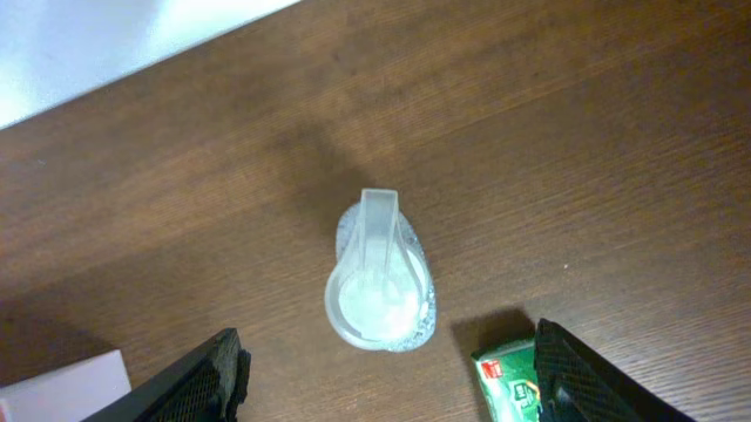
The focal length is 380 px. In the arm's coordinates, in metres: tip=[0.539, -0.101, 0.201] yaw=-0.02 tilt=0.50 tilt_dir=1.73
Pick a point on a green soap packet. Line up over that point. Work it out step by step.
Green soap packet: pixel (505, 363)
Going straight down, the gripper lands at: (383, 315)
Gap right in the image ≈ 0.072 m
Gap up in the image ≈ -0.060 m
Image right, in the arm's axes = (cos(yaw), sin(yaw)) = (cos(-0.02), sin(-0.02)) = (1.000, -0.020)
Image up, in the arm's axes = (-sin(yaw), cos(yaw)) = (0.020, 1.000)
Move = gap right × image right + gap up × image up = 0.072 × (1.000, -0.020) + (-0.060) × (0.020, 1.000) = (0.071, -0.061) m
Goal = tip + move = (0.539, -0.101) + (0.071, -0.061) = (0.610, -0.162) m
Length of the move = √(0.071² + (-0.061)²) = 0.094 m
Already lined up (within 0.02 m)? 0.094 ≥ 0.02, so no
